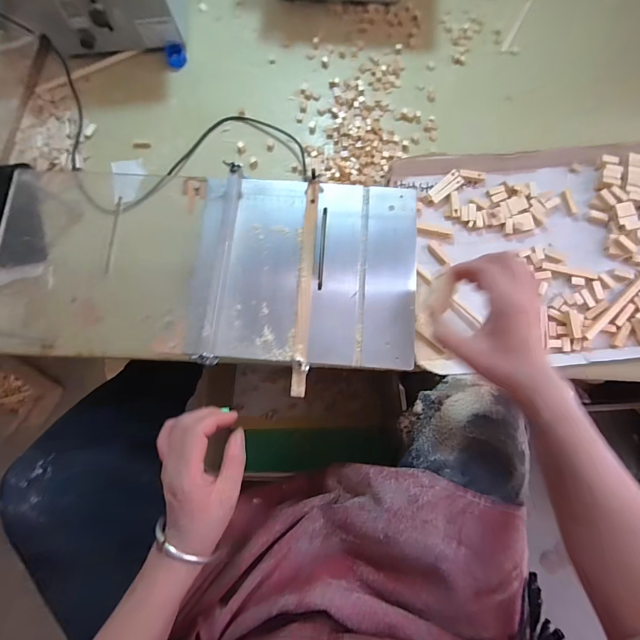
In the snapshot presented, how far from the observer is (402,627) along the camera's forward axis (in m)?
0.308

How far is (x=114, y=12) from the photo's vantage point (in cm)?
47.1

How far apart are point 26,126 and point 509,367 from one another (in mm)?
764

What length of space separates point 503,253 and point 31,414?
4.388 feet

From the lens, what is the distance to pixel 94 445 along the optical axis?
0.432m

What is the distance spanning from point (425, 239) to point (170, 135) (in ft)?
1.451

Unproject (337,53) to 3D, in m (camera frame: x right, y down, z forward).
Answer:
(0.029, -0.449, 0.533)

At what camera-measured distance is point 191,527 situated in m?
0.296

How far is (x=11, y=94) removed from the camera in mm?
513

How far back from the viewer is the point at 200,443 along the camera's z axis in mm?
305

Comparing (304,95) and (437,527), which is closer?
(437,527)

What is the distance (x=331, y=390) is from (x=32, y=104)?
2.433ft

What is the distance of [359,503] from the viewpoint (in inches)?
15.45

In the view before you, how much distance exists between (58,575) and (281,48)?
818 mm

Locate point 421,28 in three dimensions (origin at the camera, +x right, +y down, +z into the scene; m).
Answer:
(0.174, -0.499, 0.540)

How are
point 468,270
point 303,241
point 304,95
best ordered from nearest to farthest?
point 468,270, point 303,241, point 304,95

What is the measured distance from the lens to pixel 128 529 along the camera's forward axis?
0.444 m

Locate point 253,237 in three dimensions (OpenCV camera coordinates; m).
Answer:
(-0.081, -0.101, 0.387)

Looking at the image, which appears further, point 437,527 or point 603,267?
point 603,267

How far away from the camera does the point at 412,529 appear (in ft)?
1.078

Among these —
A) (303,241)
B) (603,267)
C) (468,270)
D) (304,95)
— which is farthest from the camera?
(304,95)

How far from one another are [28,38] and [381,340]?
796 mm

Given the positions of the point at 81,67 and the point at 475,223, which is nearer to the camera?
the point at 475,223
